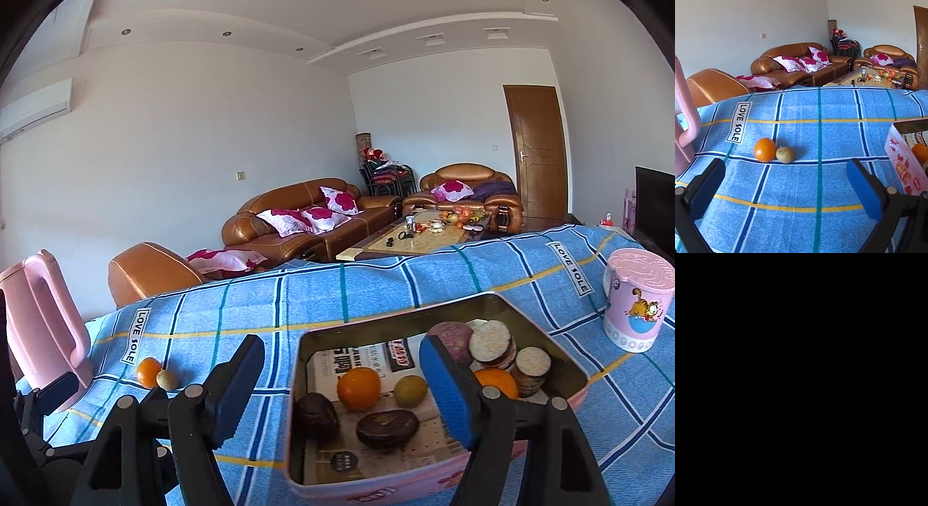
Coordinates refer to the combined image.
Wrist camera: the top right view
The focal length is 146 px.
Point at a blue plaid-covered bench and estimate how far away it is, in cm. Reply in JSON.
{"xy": [813, 107], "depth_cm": 27.7}
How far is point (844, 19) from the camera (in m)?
3.31
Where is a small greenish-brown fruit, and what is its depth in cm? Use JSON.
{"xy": [785, 154], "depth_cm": 21.2}
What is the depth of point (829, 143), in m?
0.23
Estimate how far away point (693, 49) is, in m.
1.62
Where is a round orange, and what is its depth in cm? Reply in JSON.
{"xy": [765, 149], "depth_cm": 21.7}
